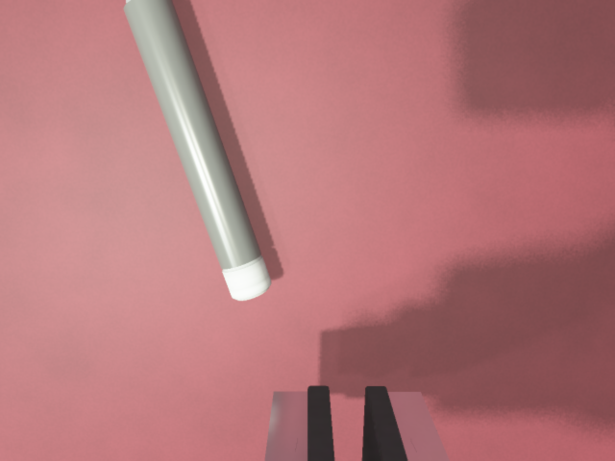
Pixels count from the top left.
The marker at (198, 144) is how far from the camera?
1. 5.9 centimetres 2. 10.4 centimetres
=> 2. 10.4 centimetres
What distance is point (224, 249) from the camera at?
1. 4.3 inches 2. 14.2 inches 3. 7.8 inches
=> 1. 4.3 inches
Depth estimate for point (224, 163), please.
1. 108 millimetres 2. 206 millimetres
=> 1. 108 millimetres
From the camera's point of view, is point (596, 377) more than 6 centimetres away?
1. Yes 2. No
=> 1. Yes
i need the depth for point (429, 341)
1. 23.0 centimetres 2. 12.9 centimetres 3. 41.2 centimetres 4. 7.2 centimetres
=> 2. 12.9 centimetres
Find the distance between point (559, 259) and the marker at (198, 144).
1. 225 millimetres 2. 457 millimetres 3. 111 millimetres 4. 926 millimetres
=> 3. 111 millimetres
